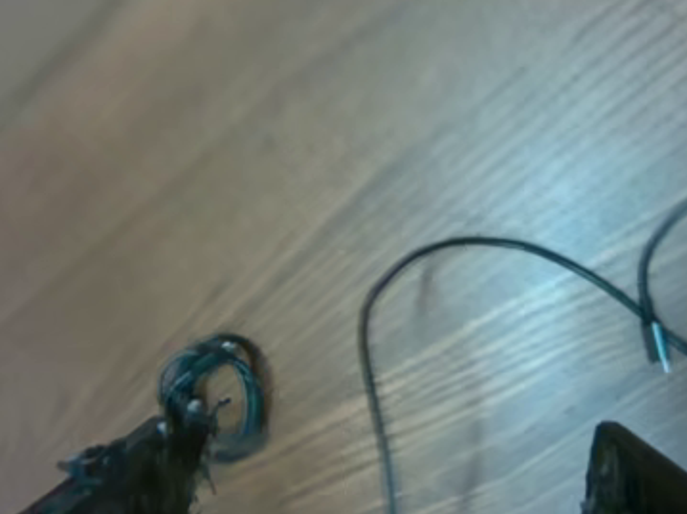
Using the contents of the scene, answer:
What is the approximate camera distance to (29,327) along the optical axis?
1.833 feet

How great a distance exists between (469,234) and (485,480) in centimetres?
15.5

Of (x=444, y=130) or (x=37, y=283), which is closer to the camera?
(x=444, y=130)

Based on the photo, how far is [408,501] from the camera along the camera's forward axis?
1.352ft

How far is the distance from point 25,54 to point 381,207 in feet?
1.11

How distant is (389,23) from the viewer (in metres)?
0.41

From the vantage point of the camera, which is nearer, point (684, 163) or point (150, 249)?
point (684, 163)

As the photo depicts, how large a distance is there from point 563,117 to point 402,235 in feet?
0.42

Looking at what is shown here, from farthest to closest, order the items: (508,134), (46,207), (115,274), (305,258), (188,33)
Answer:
(46,207) > (115,274) > (188,33) > (305,258) > (508,134)

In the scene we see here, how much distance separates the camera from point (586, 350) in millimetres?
363

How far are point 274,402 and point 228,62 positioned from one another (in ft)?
0.83

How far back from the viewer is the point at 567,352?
367mm

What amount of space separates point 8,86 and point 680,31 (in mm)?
531

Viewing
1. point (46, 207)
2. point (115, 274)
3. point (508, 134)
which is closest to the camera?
point (508, 134)

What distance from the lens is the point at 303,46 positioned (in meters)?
0.44

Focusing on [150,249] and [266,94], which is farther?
[150,249]

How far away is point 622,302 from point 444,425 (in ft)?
0.45

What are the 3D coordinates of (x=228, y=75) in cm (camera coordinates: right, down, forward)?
(-8.5, -13.8, 47.0)

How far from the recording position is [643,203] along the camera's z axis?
0.35 meters

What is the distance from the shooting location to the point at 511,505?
38.3 cm

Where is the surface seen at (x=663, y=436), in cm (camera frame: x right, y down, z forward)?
(18.3, 10.3, 34.5)

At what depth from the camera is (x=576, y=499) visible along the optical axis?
366 millimetres

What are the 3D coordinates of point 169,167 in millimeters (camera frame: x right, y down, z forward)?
(-134, -71, 494)
